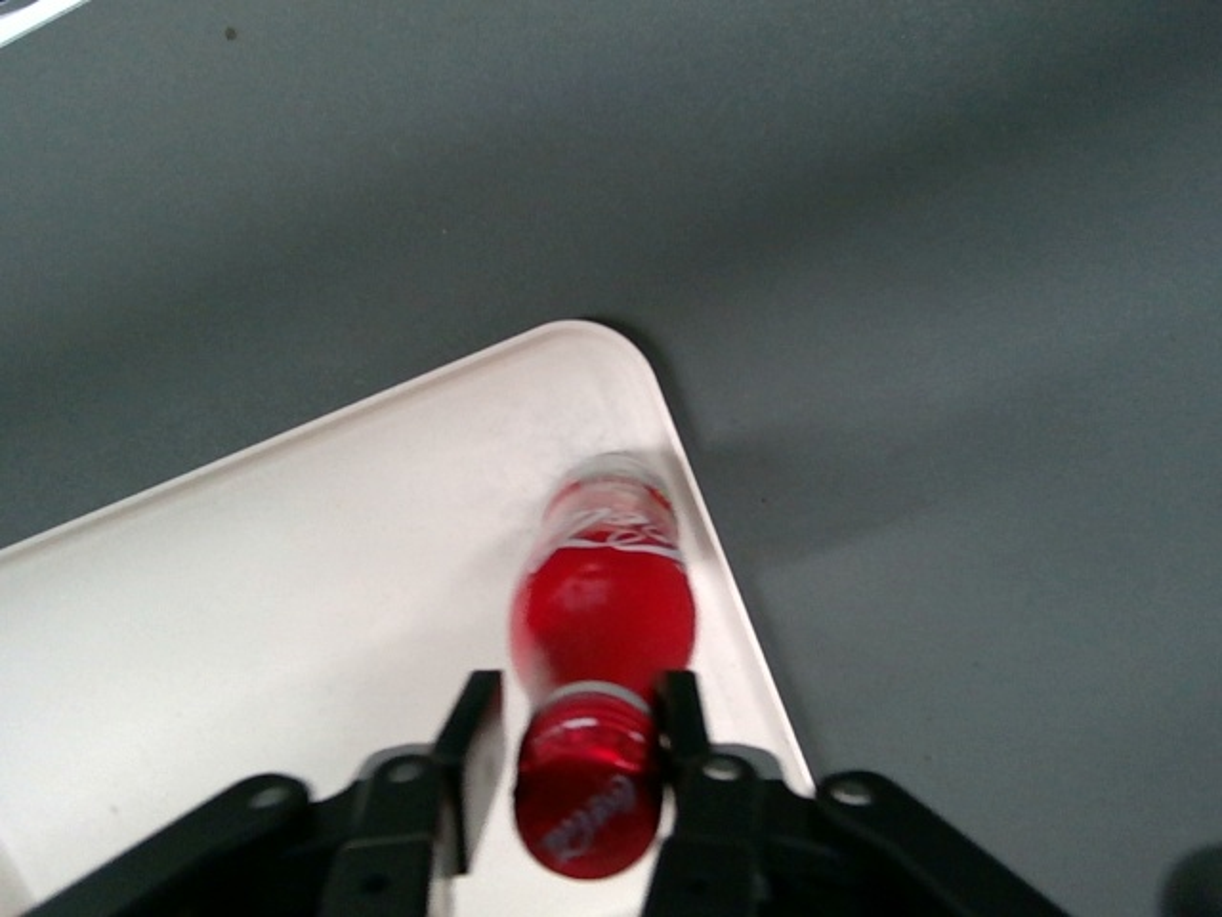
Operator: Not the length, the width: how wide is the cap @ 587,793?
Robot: 0.025 m
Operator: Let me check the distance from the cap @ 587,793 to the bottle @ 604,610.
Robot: 0.055 m
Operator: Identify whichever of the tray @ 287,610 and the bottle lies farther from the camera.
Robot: The tray
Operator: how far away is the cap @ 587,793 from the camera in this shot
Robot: 0.124 m
